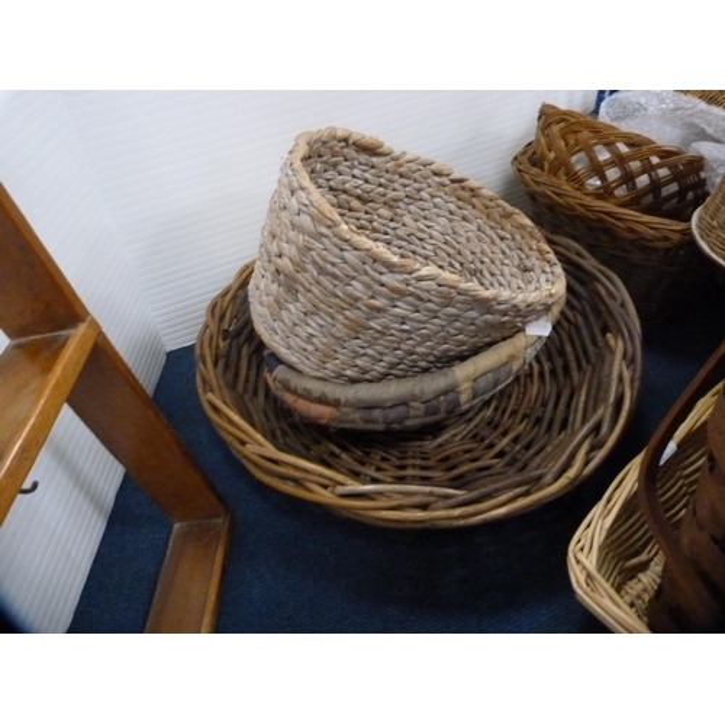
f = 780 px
i need the depth for the dark wicker basket at (453, 450)
In centimeters, please. Roughly is fine. Tell me briefly.
Answer:
Depth: 105cm.
Tell me if point (177, 315) is beyond 290cm from the camera. (yes/no)
Answer:
No.
So how far away from us is point (170, 377) in this picture? In centimeters, please. Roughly is fine. Tell me briefly.
Answer:
Approximately 131cm.
Please estimate how far the dark wicker basket at (453, 450) lies from point (318, 541). In centimeters, please. Roughly is fine. Tell me briefly.
Answer:
approx 23cm
Give me the range from the camera to point (580, 622). In centimeters, please. Roughly is fine. Tell me briefly.
Answer:
That's 99cm.
How far from the camera would you say point (318, 541) is? In centimeters, please. Roughly is fine. Tell me briefly.
Answer:
Estimated at 110cm.
